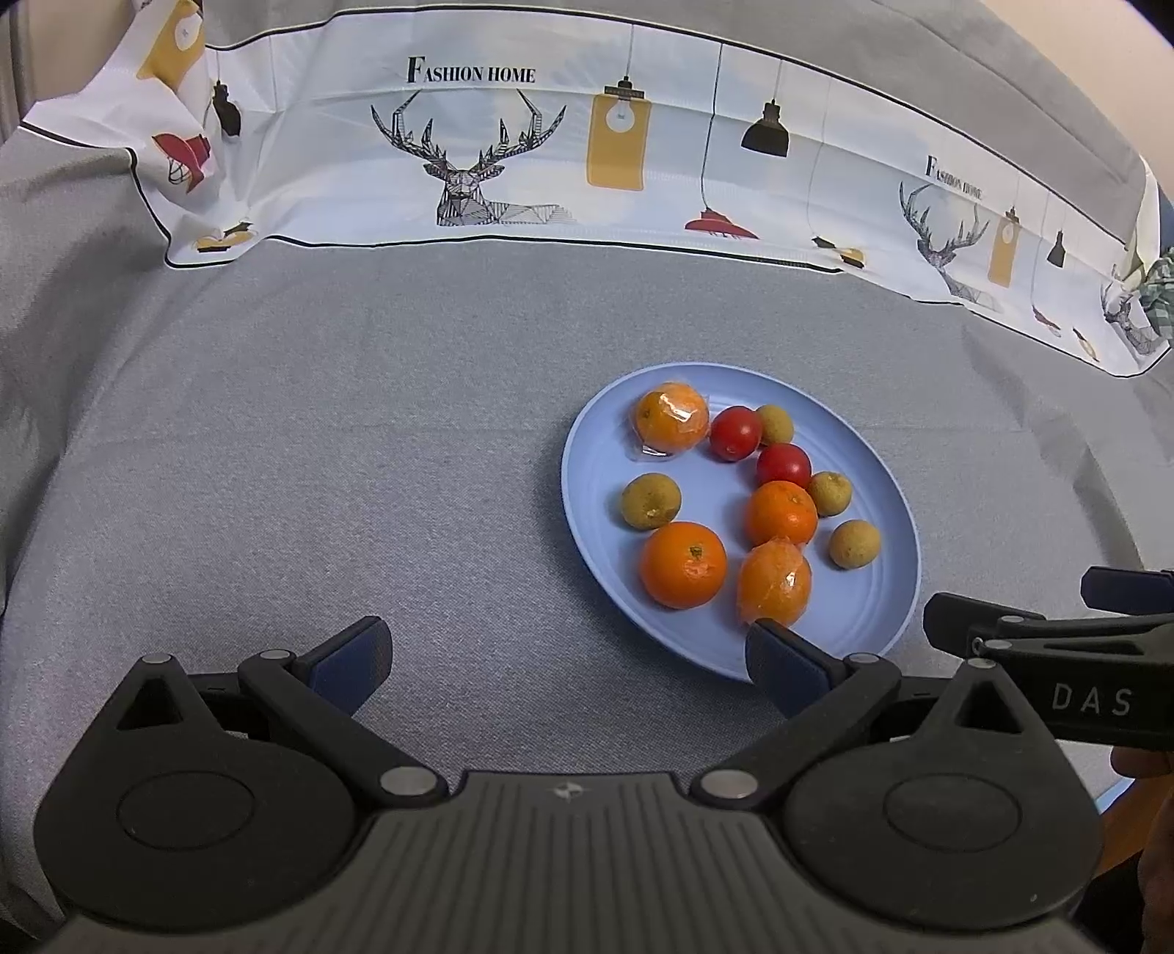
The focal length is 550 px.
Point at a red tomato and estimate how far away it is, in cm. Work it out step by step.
Position in the image: (735, 432)
Edge pixels: (735, 406), (735, 461)
Size in pixels = 461 - 406 = 55 px
Physical size: about 3.1 cm
Distance = focal length * physical size / size in pixels = 550 * 3.1 / 55 = 31.0 cm
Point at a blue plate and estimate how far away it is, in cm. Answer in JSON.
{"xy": [858, 610], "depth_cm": 25.1}
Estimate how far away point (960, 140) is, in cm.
47.4
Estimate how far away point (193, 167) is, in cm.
32.0
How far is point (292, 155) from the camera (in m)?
0.418
